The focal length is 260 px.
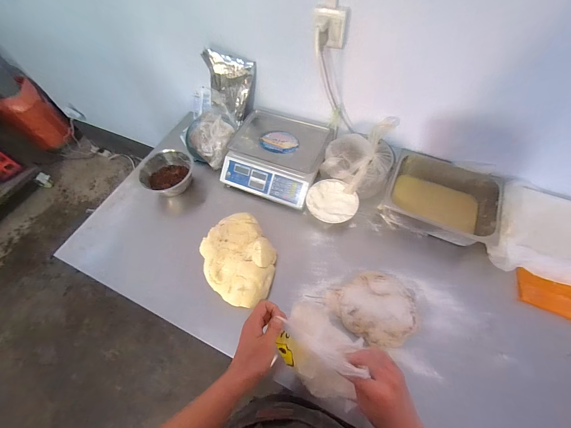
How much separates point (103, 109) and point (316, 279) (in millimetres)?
2004

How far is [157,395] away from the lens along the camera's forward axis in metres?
1.336

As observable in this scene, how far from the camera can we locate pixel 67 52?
1.514 meters

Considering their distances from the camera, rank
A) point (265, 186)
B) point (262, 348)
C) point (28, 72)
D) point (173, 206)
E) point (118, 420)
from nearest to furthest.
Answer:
point (262, 348) < point (265, 186) < point (173, 206) < point (118, 420) < point (28, 72)

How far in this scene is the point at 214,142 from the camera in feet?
3.127

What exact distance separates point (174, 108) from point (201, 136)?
117.7 centimetres

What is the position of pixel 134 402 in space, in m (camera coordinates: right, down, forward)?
(-0.765, 0.959, 1.314)

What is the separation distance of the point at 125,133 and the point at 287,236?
176.6cm

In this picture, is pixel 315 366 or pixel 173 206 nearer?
pixel 315 366

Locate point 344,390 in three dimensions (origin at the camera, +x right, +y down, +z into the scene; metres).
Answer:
(0.105, 0.314, 0.459)

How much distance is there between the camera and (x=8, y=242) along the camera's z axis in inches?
75.82

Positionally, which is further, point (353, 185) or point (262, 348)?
point (353, 185)

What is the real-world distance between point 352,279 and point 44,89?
237.8 cm

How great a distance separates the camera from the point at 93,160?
2.207m

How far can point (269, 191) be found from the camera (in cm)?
92.0

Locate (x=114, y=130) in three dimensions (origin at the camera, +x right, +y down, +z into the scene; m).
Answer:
(-1.315, -0.641, 1.990)

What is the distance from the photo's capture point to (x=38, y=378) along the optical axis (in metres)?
1.430

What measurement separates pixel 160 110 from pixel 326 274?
1.776 m

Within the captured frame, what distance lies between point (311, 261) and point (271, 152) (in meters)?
0.398

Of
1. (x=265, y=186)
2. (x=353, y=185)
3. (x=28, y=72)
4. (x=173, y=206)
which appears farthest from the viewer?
(x=28, y=72)

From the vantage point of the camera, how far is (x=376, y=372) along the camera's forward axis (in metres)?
0.412

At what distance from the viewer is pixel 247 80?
934 mm

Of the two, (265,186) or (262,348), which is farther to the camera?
(265,186)
